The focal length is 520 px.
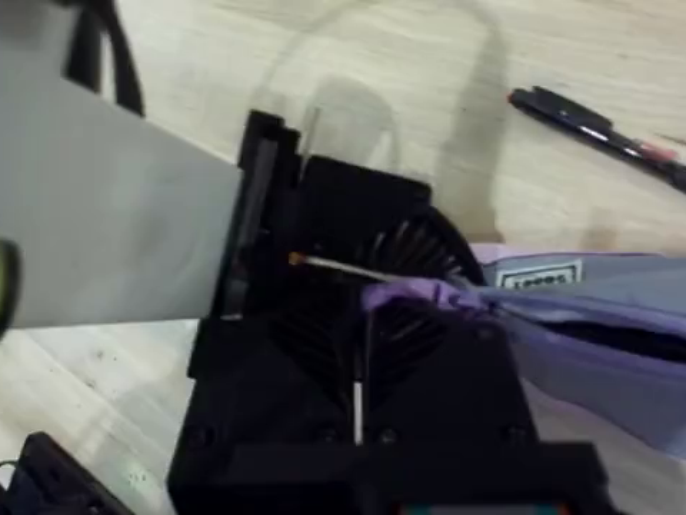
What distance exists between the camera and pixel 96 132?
11.7 cm

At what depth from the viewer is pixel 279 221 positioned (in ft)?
0.64

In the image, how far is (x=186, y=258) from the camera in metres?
0.17

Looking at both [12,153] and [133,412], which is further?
[133,412]

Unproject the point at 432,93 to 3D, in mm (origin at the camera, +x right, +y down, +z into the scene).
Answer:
(55, -101, 321)

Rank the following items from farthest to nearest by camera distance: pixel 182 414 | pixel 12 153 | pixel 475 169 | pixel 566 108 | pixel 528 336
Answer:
pixel 182 414 → pixel 475 169 → pixel 566 108 → pixel 528 336 → pixel 12 153

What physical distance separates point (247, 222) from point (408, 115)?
0.570ft

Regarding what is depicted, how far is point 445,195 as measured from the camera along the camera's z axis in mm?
314

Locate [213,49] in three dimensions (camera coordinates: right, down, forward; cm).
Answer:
(-9.9, -16.0, 40.1)

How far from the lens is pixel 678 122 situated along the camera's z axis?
263mm

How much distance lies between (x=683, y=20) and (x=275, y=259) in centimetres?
24.6

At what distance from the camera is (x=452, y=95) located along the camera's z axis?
316mm

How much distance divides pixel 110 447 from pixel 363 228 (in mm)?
324

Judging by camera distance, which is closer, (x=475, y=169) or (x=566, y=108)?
(x=566, y=108)

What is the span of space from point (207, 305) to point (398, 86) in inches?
8.24

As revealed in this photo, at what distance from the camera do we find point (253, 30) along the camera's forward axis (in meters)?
0.39

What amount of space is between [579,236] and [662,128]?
0.224ft

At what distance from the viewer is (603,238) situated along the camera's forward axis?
27.4 centimetres

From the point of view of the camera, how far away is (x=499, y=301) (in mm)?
218

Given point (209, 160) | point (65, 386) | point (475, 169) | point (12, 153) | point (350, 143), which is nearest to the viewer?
point (12, 153)

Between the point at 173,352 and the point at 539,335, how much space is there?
0.29 meters

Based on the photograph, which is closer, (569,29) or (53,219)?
(53,219)

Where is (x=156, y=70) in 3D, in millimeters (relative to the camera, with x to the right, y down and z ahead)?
(-151, -152, 425)
